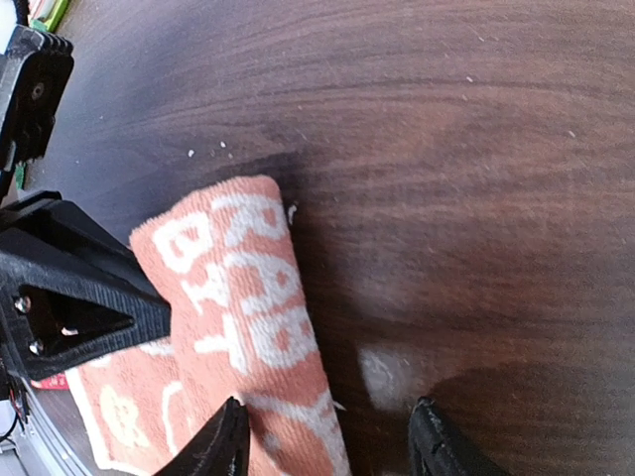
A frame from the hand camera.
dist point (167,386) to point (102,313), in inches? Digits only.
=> 1.7
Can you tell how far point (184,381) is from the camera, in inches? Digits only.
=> 4.5
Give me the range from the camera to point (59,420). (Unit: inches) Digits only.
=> 9.8
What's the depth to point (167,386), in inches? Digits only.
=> 5.1
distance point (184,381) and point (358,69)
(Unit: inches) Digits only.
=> 5.2
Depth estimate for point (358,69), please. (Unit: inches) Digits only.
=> 4.3
